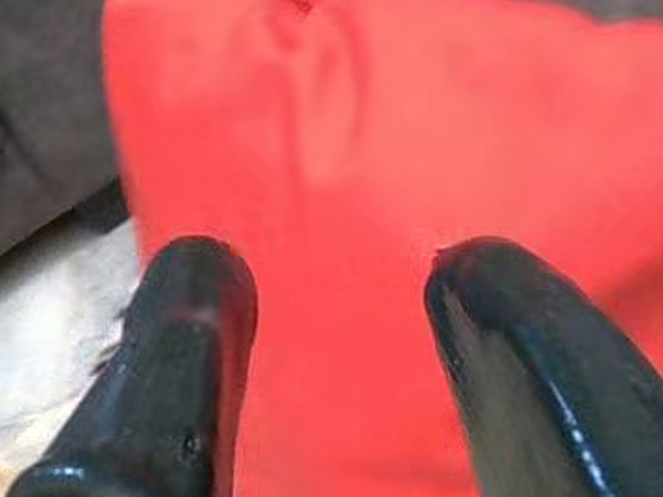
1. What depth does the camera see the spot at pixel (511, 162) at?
roughly 8.6 in
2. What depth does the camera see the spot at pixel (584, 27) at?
roughly 8.9 in
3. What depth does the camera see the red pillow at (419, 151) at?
roughly 9.0 in
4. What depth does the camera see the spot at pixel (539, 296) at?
roughly 3.2 in
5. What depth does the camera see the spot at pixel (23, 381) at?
roughly 34.0 in
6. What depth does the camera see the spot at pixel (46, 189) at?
roughly 34.2 in
